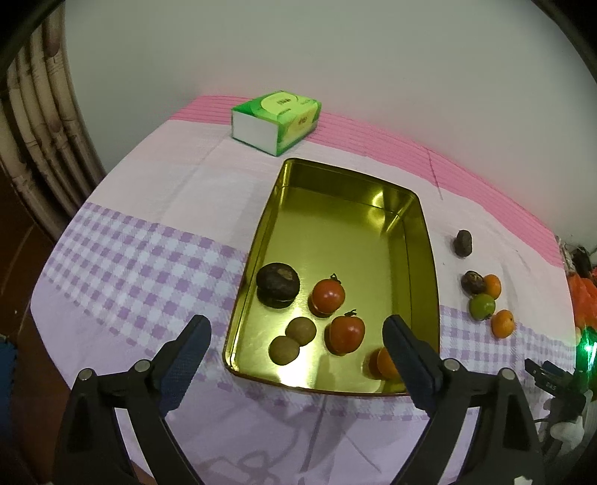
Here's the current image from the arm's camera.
I need the actual distance from pixel (298, 189) to the gold tin tray @ (428, 261), not the on-screen one. I need it in centimeters. Leave out the unit. Answer: 18.0
I need the actual distance from the green tissue box @ (275, 121) to the green fruit @ (483, 306), not the on-screen one. I need it in centimeters. Leave out the unit. Answer: 36.6
I need the actual distance from the orange @ (383, 362) to the dark round fruit @ (277, 285), not the on-screen one. I need it in centimeters. Leave out the unit. Answer: 11.5
I need the actual distance from pixel (159, 78) to pixel (281, 294), not the on-screen one. I need it in centimeters. Leave out the unit. Answer: 65.3
I need the actual distance from pixel (383, 385) to pixel (316, 308), not the on-screen one. I need it in centimeters. Leave out the unit. Answer: 10.1
I need the actual distance from pixel (153, 223) to pixel (290, 376), not the on-screen one. I need it in centimeters. Leave out the unit. Answer: 22.7
Which is the far one, the dark round fruit @ (277, 285) or the green tissue box @ (275, 121)? Answer: green tissue box
